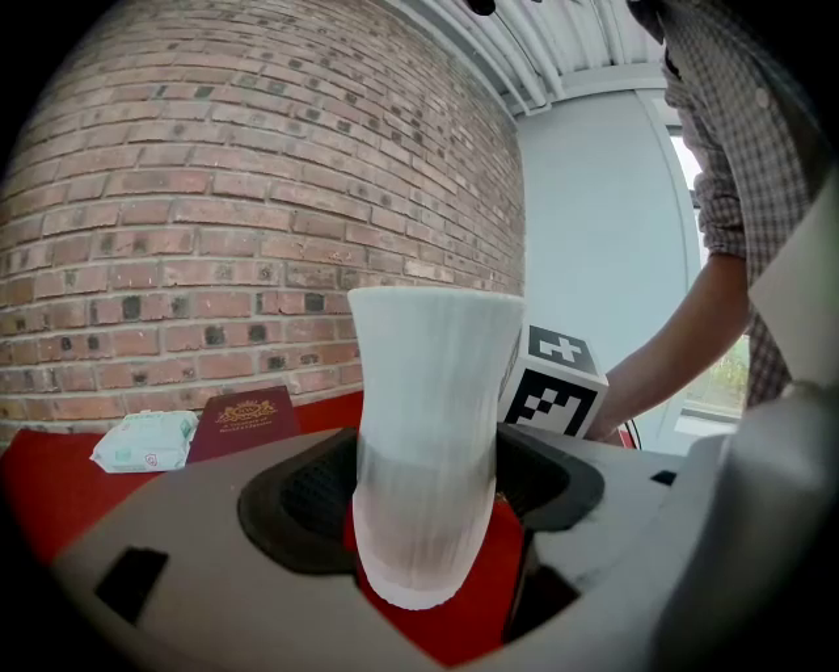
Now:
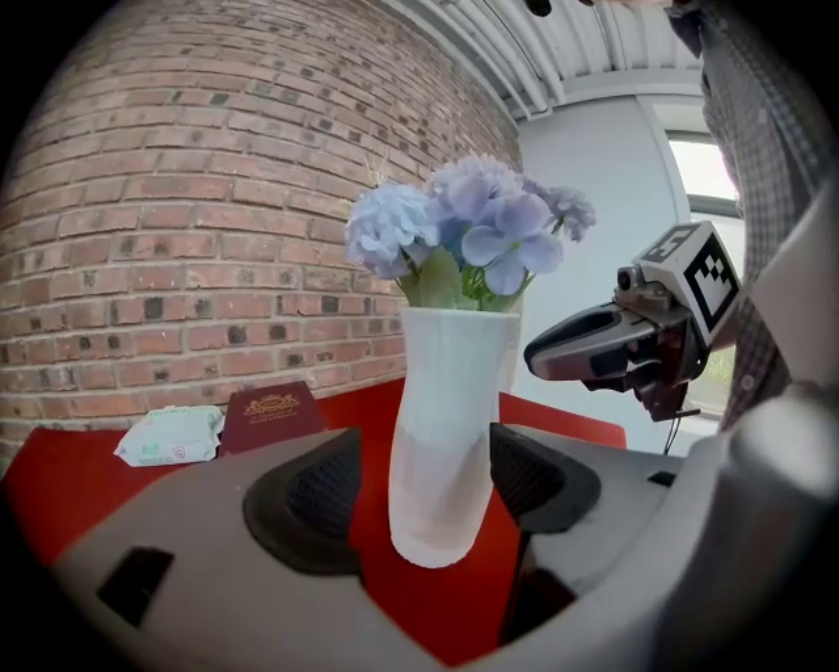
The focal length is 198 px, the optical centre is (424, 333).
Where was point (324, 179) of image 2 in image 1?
[309, 169]
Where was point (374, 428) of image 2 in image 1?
hidden
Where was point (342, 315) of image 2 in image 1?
[328, 314]
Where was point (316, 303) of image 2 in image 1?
[299, 301]
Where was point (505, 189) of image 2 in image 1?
moved
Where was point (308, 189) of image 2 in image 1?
[292, 180]
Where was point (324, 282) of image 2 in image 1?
[308, 279]
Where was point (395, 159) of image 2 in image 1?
[386, 150]
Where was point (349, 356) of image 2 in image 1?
[336, 358]
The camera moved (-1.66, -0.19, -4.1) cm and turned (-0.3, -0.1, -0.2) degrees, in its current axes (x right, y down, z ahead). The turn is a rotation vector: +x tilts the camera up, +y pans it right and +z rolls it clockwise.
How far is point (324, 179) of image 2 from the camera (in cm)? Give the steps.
Same point in image 1: (309, 169)
Lens distortion: too large to triangulate
Depth by eye ≈ 36.9 cm
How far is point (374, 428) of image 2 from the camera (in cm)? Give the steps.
Same point in image 1: hidden, so can't triangulate
Depth by eye ≈ 36.7 cm
